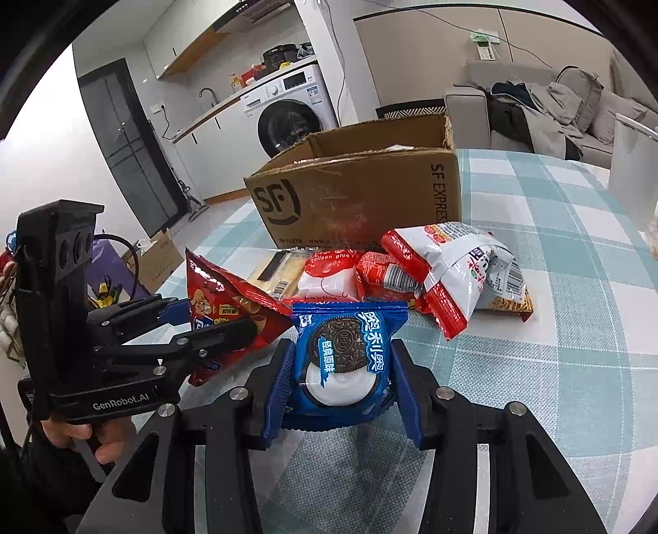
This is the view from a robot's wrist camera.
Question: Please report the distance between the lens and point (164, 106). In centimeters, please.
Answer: 187.9 cm.

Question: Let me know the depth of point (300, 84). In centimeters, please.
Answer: 132.6 cm.

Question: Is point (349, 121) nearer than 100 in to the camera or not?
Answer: Yes.

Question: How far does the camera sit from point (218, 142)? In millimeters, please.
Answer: 2004 mm.

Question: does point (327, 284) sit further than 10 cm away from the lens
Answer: Yes.

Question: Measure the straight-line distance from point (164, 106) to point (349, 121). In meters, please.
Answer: 2.418 m.

